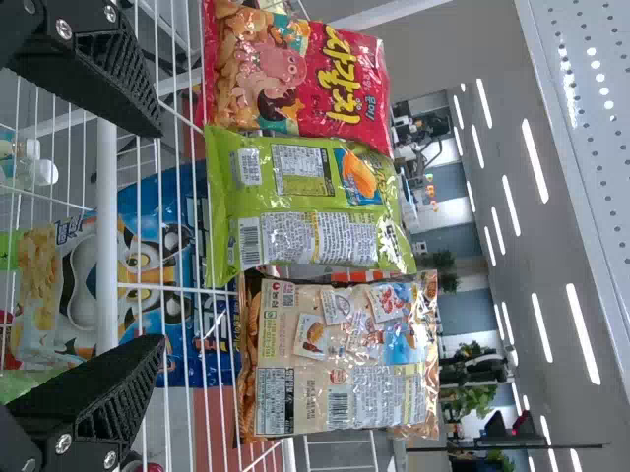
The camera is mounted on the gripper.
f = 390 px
the surface at (138, 83) depth estimate (inches) = 5.4
the surface at (323, 181) depth value (inches) = 16.3
farther object (the surface at (119, 66) | the surface at (38, 160)) = surface at (38, 160)
the surface at (386, 281) depth (inches) = 16.3
spatial distance the surface at (323, 181) to the surface at (601, 65) (inches) = 12.6
